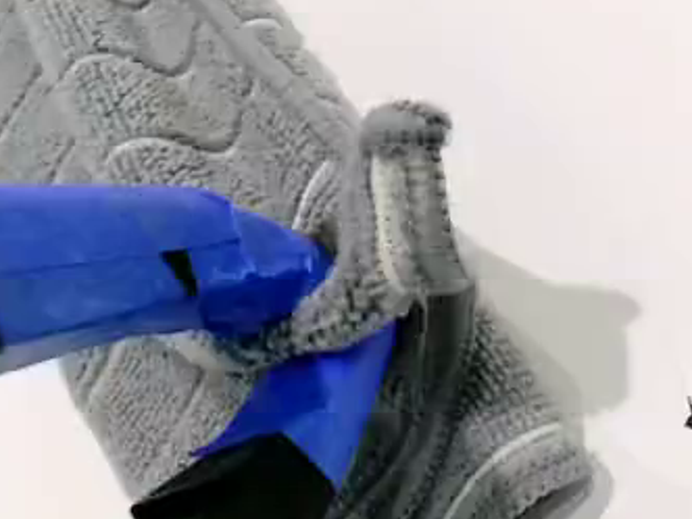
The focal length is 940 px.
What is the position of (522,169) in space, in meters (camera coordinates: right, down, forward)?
(0.030, -0.015, 0.157)

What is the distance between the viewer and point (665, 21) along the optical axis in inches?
5.59

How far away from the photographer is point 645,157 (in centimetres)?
14.4

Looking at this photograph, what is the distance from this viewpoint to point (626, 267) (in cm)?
14.5

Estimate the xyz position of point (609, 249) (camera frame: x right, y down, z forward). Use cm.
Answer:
(4.2, -0.2, 14.7)

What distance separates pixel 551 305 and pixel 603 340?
0.035ft

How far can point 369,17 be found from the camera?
0.574 ft

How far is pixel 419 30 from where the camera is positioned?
0.17 m

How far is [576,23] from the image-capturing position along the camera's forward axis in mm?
151

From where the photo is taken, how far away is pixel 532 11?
0.16m

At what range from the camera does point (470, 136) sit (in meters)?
0.16

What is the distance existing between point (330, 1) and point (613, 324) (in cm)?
8.3

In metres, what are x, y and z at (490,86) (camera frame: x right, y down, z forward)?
(0.025, -0.030, 0.160)

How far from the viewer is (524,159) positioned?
0.16 m
